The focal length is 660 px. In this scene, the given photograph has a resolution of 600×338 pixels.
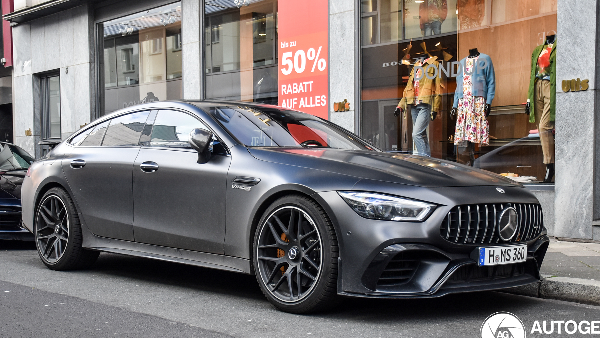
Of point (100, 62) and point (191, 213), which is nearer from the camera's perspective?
point (191, 213)

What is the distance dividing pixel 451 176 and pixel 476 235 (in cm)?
46

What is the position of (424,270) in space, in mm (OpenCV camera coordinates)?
(752, 611, 4042)

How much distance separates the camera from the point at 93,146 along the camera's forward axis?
616 centimetres

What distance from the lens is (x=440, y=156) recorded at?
10141 millimetres

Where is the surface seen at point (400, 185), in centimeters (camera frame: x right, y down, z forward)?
(62, 10, 413)

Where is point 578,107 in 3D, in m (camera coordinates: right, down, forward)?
(3.33, -0.73, 7.97)

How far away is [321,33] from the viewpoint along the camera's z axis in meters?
11.2

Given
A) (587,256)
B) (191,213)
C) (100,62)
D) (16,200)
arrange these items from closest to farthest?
(191,213), (587,256), (16,200), (100,62)

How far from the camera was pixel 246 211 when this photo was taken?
15.3 feet

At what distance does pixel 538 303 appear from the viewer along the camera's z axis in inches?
190

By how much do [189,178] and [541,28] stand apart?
6078 millimetres

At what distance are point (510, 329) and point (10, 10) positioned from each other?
727 inches

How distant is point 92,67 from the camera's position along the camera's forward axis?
640 inches

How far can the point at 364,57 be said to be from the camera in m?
10.8

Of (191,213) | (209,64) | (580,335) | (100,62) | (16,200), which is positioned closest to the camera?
(580,335)

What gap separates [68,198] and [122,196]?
82 centimetres

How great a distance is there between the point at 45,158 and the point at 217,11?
24.2 feet

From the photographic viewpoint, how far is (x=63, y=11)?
17058 mm

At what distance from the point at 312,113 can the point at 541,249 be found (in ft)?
23.2

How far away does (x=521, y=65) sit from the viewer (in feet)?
30.6

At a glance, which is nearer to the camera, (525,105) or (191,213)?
(191,213)

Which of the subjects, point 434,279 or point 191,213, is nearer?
point 434,279
